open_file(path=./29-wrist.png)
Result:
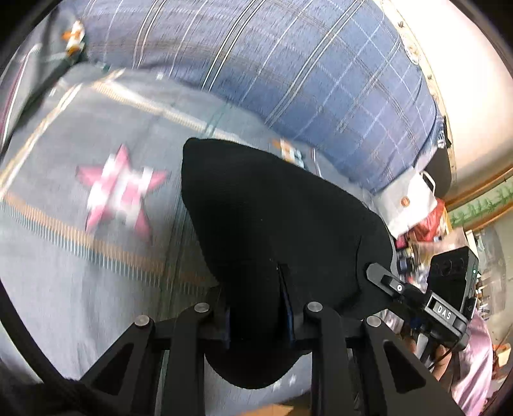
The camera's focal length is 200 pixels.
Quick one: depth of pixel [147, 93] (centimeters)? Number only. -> 22
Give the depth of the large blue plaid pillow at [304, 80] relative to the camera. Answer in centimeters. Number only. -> 32
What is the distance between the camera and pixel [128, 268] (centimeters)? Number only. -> 14
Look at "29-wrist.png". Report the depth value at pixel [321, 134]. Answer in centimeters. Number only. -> 43
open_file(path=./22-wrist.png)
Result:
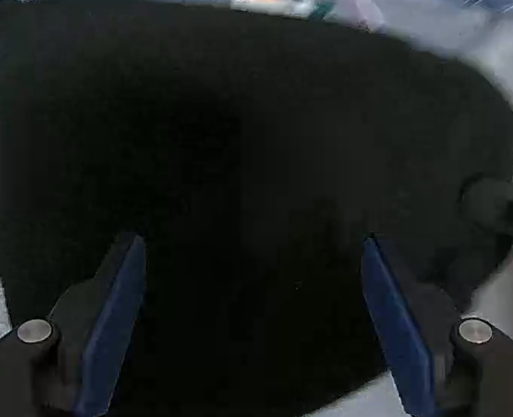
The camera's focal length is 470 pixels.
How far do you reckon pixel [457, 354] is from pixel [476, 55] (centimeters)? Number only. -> 34
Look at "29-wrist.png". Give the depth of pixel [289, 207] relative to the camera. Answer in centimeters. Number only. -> 13
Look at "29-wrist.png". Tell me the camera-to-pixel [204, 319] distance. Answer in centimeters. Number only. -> 7
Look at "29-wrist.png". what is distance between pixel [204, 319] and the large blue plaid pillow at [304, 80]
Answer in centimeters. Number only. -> 43
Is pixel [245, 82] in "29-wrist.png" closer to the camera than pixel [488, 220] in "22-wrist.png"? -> No.
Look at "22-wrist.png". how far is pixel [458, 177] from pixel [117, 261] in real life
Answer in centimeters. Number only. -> 16
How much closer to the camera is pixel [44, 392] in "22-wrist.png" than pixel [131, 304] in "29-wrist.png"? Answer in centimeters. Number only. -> 7
